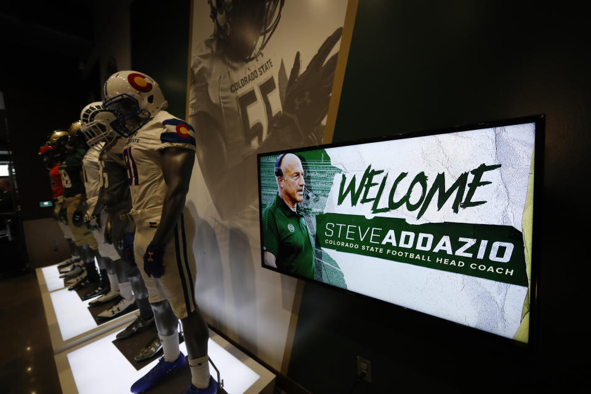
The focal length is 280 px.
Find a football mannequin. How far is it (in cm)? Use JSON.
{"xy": [116, 207], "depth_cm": 182.9}
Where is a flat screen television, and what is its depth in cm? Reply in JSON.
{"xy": [415, 221], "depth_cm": 101.2}
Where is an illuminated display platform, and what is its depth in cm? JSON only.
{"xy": [69, 314], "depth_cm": 226.4}
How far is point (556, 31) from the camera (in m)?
0.883
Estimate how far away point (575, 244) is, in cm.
88.0
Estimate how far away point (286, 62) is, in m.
1.437
